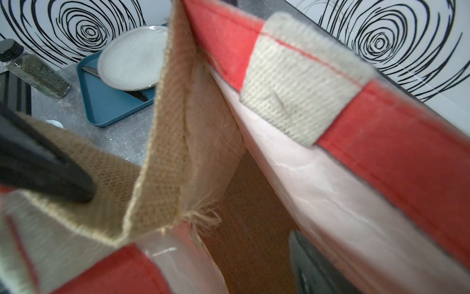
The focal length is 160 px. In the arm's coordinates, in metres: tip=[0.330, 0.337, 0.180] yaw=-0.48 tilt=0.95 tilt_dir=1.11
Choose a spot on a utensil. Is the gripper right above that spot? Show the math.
Utensil: at (137, 94)
Spot straight below the gripper: (232, 239)
Offset right in the picture ≈ -0.213 m
Offset up in the picture ≈ 0.261 m
Picture right, in the arm's axes = (cos(yaw), sin(yaw)) = (cos(-0.48), sin(-0.48)) = (0.887, -0.462)
Picture up, in the arm's axes = (-sin(yaw), cos(yaw)) = (0.462, 0.887)
Move = offset right × picture right + offset up × picture up = -0.213 × (0.887, -0.462) + 0.261 × (0.462, 0.887) = (-0.068, 0.330) m
Goal = tip + move = (0.330, 0.337) + (-0.068, 0.330) = (0.262, 0.667) m
Distance to move = √((-0.068)² + 0.330²) = 0.337 m
Lined up (within 0.02 m)? 0.337 ≥ 0.02, so no
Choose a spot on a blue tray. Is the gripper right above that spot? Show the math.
Blue tray: at (110, 104)
Spot straight below the gripper: (232, 239)
Offset right in the picture ≈ -0.270 m
Offset up in the picture ≈ 0.238 m
Picture right, in the arm's axes = (cos(yaw), sin(yaw)) = (cos(-0.48), sin(-0.48)) = (0.887, -0.462)
Picture up, in the arm's axes = (-sin(yaw), cos(yaw)) = (0.462, 0.887)
Move = offset right × picture right + offset up × picture up = -0.270 × (0.887, -0.462) + 0.238 × (0.462, 0.887) = (-0.130, 0.336) m
Goal = tip + move = (0.330, 0.337) + (-0.130, 0.336) = (0.200, 0.673) m
Distance to move = √((-0.130)² + 0.336²) = 0.360 m
Lined up (within 0.02 m)? 0.360 ≥ 0.02, so no
